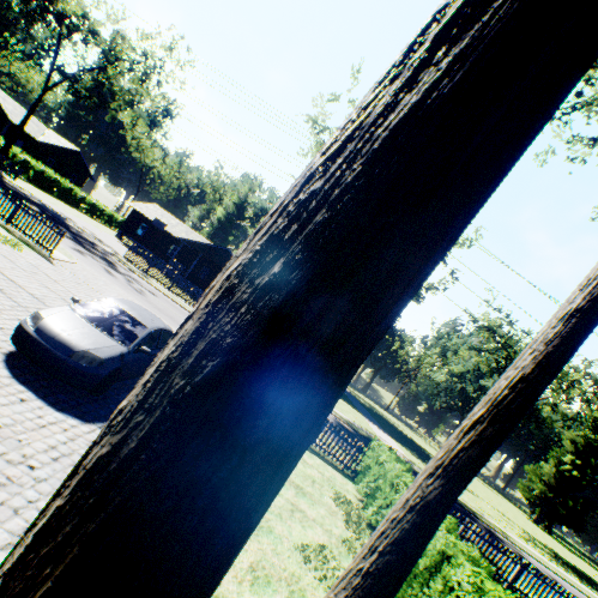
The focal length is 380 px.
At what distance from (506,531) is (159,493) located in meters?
36.3

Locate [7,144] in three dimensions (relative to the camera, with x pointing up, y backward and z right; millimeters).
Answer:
(14333, -35432, -27244)

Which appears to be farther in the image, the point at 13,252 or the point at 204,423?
the point at 13,252

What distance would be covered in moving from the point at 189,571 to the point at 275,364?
83cm

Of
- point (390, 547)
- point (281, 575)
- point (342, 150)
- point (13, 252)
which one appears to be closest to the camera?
point (342, 150)

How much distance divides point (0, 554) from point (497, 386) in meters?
6.42

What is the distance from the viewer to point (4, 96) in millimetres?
43990

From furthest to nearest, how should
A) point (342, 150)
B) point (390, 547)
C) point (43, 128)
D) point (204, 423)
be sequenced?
point (43, 128)
point (390, 547)
point (342, 150)
point (204, 423)

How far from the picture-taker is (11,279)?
1059 centimetres

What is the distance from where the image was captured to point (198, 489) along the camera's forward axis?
4.26ft

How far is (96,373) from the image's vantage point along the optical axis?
23.2 ft

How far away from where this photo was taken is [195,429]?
1.33m

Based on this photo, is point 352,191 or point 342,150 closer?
point 352,191

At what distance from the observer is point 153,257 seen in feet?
161

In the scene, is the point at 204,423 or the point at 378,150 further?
the point at 378,150

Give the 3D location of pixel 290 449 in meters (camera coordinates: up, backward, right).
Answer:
(-0.58, -1.43, -0.03)

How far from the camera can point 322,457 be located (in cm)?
1475

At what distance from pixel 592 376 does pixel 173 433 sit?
49305mm

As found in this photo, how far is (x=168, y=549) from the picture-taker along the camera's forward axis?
127 centimetres

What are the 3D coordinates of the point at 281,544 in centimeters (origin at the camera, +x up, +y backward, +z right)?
(-465, -693, -34)

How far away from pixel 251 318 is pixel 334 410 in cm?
2961

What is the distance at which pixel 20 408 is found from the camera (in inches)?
224

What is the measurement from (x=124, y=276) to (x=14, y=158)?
2722 cm
